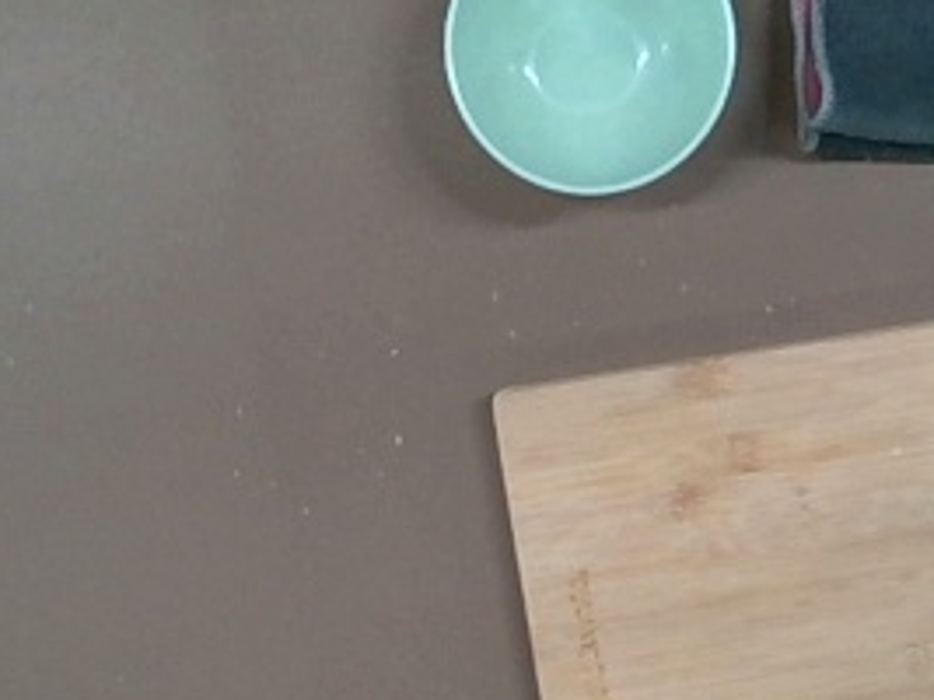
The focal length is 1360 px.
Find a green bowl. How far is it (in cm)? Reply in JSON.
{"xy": [592, 26], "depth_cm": 59.1}
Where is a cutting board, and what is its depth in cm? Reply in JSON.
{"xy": [778, 579], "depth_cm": 63.1}
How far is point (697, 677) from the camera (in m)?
0.638
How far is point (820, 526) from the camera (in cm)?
62.7
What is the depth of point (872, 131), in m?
0.579
